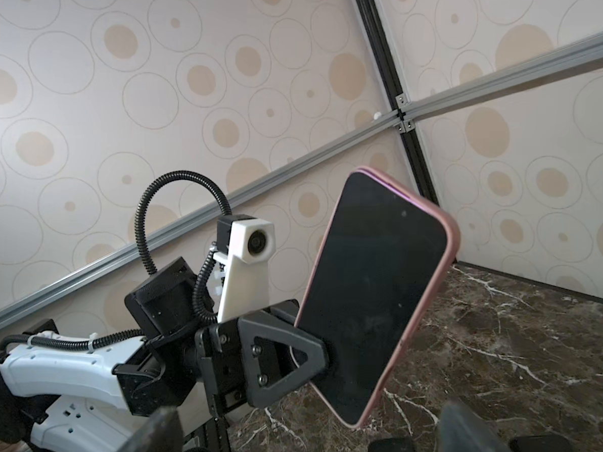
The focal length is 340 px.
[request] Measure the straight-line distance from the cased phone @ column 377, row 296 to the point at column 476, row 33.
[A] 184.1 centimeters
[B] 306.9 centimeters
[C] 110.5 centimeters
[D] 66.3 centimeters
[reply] [D]
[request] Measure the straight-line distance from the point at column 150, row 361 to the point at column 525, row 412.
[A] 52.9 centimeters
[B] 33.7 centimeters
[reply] [A]
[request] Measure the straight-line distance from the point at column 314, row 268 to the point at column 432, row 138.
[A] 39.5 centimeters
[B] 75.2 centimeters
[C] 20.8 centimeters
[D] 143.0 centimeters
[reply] [B]
